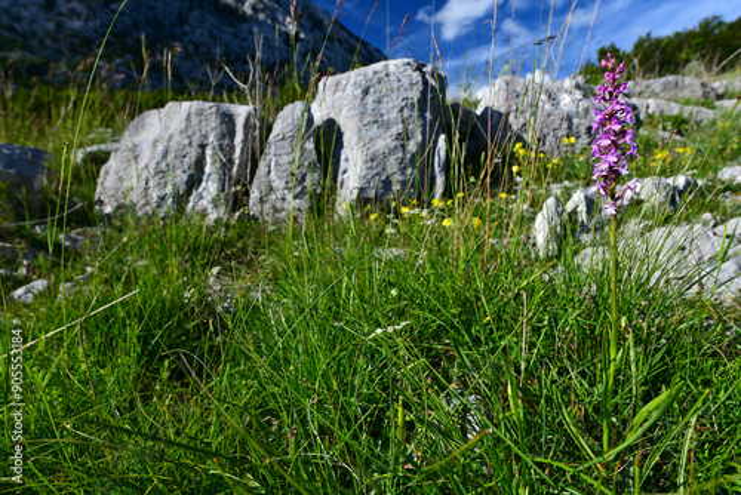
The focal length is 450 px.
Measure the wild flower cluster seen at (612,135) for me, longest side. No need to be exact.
6 inches

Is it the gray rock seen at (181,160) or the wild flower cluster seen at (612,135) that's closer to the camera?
the wild flower cluster

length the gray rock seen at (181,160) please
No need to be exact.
24 inches

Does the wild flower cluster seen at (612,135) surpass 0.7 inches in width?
yep

